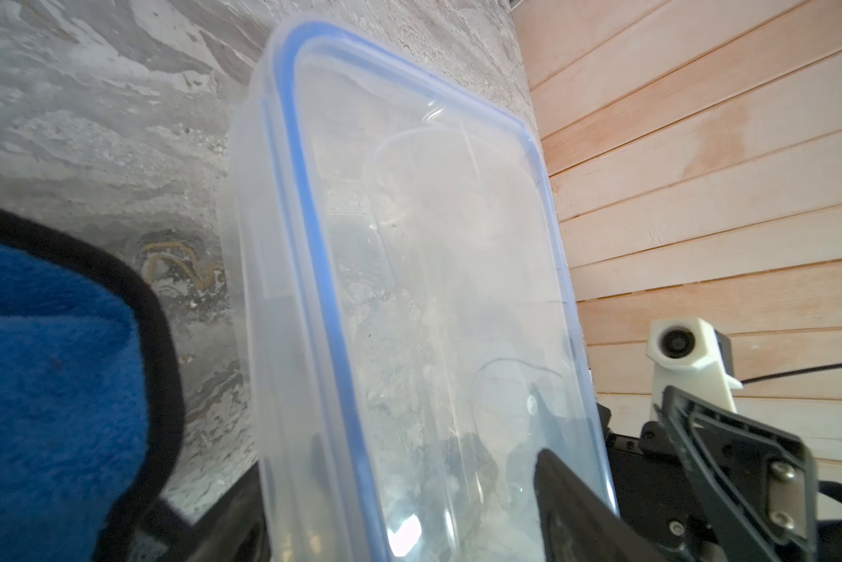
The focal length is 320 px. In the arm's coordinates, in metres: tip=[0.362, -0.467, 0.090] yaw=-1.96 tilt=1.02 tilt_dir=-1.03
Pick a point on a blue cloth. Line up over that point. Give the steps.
Blue cloth: at (51, 389)
Spot straight below the gripper: (303, 439)
Error right in the picture ≈ -0.080 m
Error up in the picture ≈ 0.021 m
Picture right, in the arm's axes = (cos(yaw), sin(yaw)) = (cos(-1.96), sin(-1.96)) = (-0.379, -0.925)
Picture up, in the arm's axes = (-sin(yaw), cos(yaw)) = (0.925, -0.379)
Move = error right * picture right + error up * picture up = -0.080 * (-0.379, -0.925) + 0.021 * (0.925, -0.379) = (0.050, 0.066) m
Target = tip + move = (0.362, -0.467) + (0.050, 0.066) = (0.412, -0.401) m
Length of the move = sqrt(0.050^2 + 0.066^2) = 0.083 m
Lined up already (within 0.02 m)? 0.083 >= 0.02, so no
